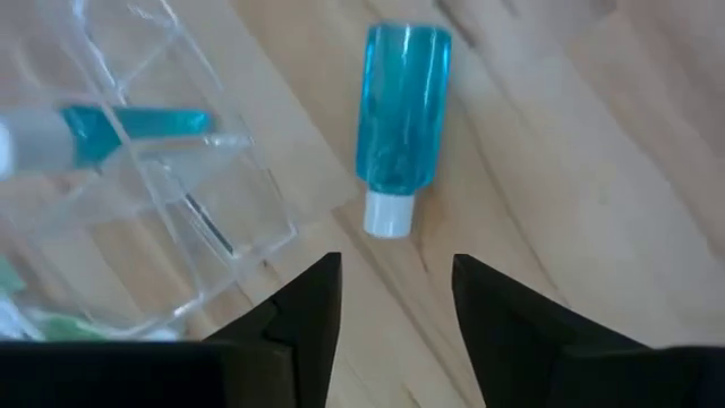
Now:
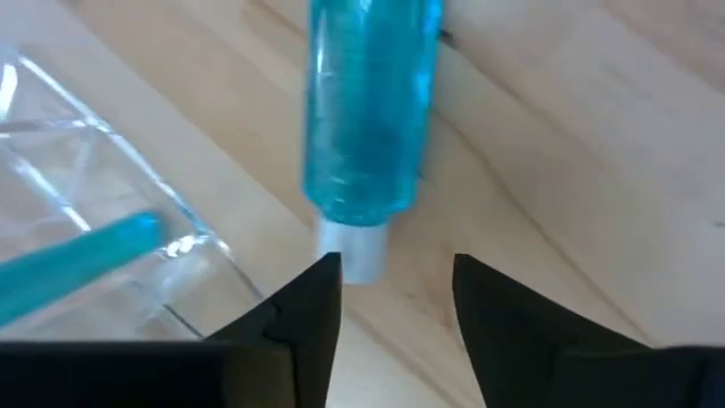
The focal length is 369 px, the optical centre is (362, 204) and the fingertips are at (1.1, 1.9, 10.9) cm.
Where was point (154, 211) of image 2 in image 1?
[207, 109]
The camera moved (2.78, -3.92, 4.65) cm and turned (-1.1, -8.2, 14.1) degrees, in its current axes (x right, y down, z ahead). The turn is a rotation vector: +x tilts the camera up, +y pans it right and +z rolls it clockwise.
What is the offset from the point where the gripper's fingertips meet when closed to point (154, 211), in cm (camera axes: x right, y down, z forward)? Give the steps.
Match in image 1: (207, 109)
Lens distortion: small
Corrected for the turn = (207, 109) rotated by (1.1, 8.2, -14.1) degrees = (247, 139)
Parallax in x = 247 - 154 = 93 px
Pixels from centre = 247 - 362 = -115 px
Depth = (focal length * move right - pixels from centre * move ahead) / parallax = (369 * 2.78 - (-115) * 4.65) / 93 = (1025.82 - (-534.75)) / 93 = 1560.57 / 93 = 16.8 cm
Right of the camera = (x - centre x) * depth / focal length = (154 - 362) * 16.8 / 369 = -9.5 cm
Down from the camera = (y - centre y) * depth / focal length = (211 - 204) * 16.8 / 369 = 0.3 cm
From the fingertips = (right, down, depth) - fingertips = (-9.5, 0.3, 16.8) - (1.1, 1.9, 10.9) = (-10.6, -1.6, 5.9) cm
Between the fingers? no
